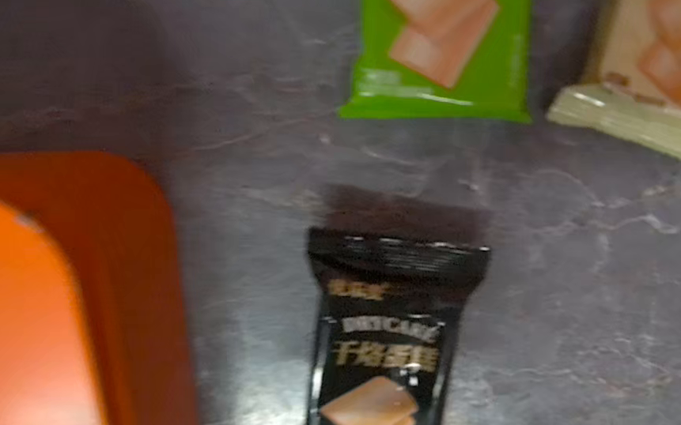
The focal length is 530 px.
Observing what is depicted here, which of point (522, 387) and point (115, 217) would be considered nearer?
point (115, 217)

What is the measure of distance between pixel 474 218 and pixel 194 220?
86 mm

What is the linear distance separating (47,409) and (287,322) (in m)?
0.082

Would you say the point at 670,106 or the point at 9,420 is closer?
the point at 670,106

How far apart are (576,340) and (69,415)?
6.63 inches

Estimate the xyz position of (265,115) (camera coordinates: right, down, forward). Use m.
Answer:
(-0.021, -0.025, 0.160)

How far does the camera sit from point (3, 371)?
170 millimetres

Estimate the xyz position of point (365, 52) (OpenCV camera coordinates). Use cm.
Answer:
(0.7, -3.7, 14.1)

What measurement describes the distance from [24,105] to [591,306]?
18.1 centimetres

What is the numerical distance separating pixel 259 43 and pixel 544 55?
0.082m

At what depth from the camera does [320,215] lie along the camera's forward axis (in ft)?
0.542

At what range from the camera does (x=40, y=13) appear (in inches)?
6.13

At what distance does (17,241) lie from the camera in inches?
6.44

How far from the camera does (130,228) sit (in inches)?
5.38

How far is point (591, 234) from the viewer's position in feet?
0.543

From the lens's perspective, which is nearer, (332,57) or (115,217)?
(115,217)

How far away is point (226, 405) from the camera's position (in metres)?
0.175

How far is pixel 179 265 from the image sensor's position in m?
0.168

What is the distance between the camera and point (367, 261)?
6.09 inches

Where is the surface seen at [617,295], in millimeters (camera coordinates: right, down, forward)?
(91, 26, 169)

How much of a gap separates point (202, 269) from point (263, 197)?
29 millimetres
